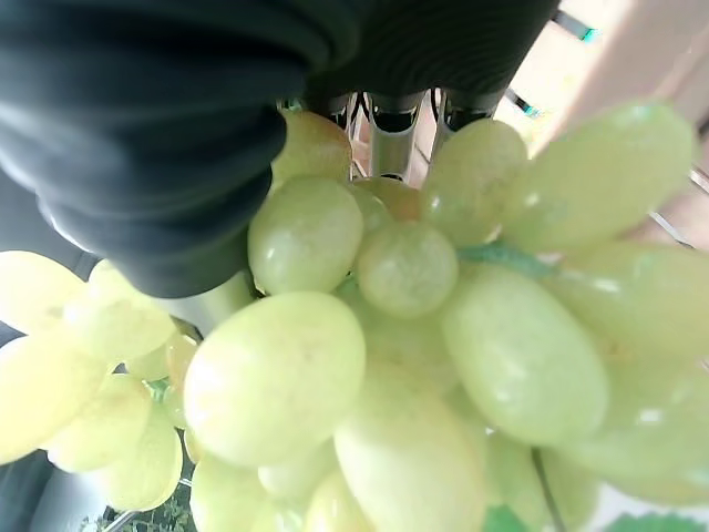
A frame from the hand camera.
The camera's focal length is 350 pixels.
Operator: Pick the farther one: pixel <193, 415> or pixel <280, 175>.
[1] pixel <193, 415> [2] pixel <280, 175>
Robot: 2
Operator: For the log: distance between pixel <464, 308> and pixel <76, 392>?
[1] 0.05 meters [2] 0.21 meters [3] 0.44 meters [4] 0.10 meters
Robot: 4
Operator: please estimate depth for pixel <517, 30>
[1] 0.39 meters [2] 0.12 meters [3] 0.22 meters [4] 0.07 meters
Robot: 4
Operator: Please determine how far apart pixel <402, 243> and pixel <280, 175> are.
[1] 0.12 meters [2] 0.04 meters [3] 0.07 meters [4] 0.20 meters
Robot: 2
